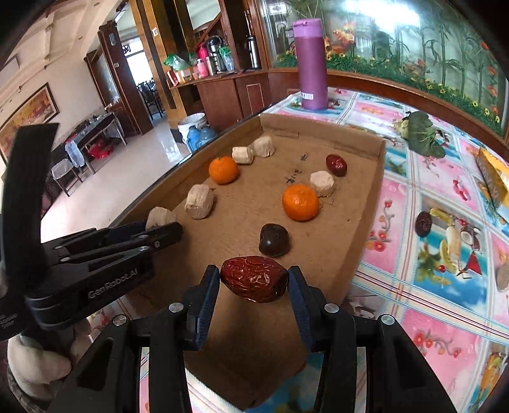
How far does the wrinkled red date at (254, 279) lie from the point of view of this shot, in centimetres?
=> 10.7
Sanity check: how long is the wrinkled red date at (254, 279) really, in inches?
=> 1.6
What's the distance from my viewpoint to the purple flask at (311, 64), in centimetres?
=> 29.1
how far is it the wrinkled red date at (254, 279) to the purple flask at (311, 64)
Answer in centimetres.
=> 41.3
